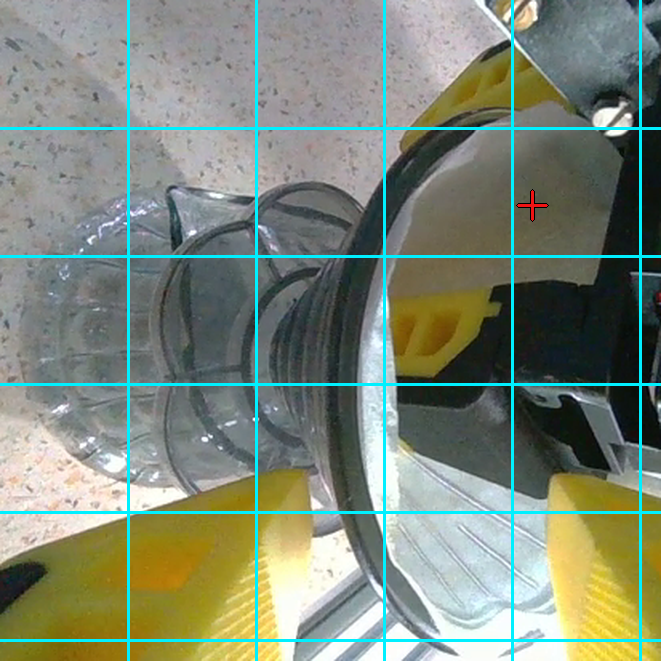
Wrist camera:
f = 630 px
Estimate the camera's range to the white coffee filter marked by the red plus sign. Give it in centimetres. 12.1
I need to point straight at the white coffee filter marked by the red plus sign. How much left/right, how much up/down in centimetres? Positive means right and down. (2.0, -3.0)
